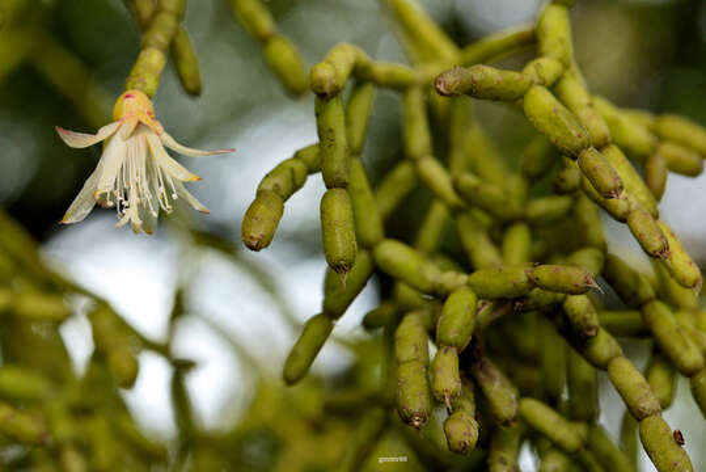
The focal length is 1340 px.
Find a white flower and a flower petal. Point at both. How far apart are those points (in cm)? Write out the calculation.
White flower: pixel (134, 167), depth ≈ 14.6 cm
Flower petal: pixel (187, 150), depth ≈ 14.1 cm
Offset across the image ≈ 0.7 cm
Depth offset = 14.6 − 14.1 = 0.5 cm
Total distance = √(offset across the image² + depth offset²) = √(0.7² + 0.5²) = 0.9 cm
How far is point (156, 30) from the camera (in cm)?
15.1
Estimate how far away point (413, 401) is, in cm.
13.0
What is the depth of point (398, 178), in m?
0.17
